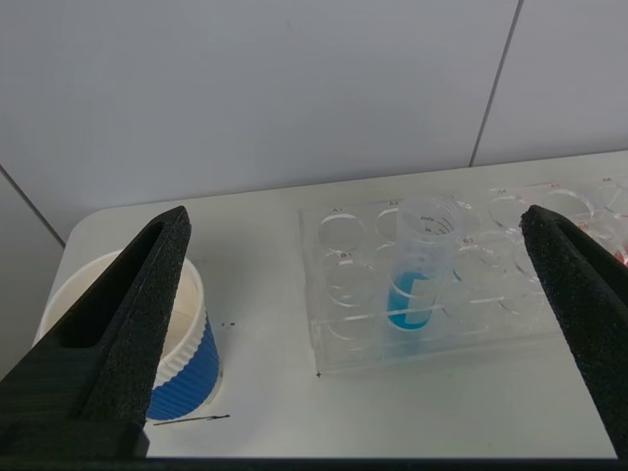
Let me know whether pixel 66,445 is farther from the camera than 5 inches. No
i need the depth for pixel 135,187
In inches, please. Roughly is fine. 15 inches
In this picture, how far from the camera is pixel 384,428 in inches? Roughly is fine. 10 inches
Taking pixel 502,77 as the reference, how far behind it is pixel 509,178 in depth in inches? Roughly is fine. 2 inches
